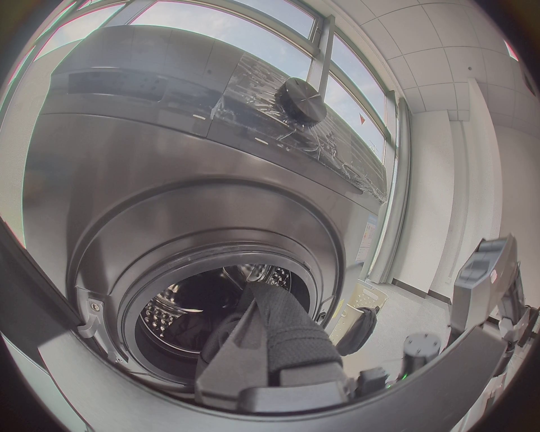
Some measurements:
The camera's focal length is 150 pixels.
Which sits closer to the camera, the spot at (382, 134) or the spot at (312, 90), in this frame?
A. the spot at (312, 90)
B. the spot at (382, 134)
A.
If you measured from the camera, how much farther would the spot at (380, 193) be than the spot at (327, 136)?
A. 171 millimeters
B. 94 millimeters
B.
Is the spot at (333, 253) at a shallower depth than the spot at (267, 177)?
A. No
B. Yes
A.
please estimate depth for the spot at (283, 257)
A. 178 millimeters
B. 111 millimeters
A.
